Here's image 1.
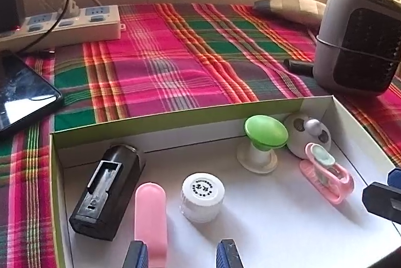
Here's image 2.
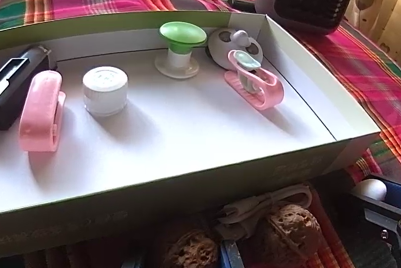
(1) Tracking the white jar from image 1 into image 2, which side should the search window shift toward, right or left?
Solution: left
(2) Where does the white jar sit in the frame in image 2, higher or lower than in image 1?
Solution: higher
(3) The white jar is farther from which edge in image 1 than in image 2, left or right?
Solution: left
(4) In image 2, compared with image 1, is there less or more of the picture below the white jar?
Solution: more
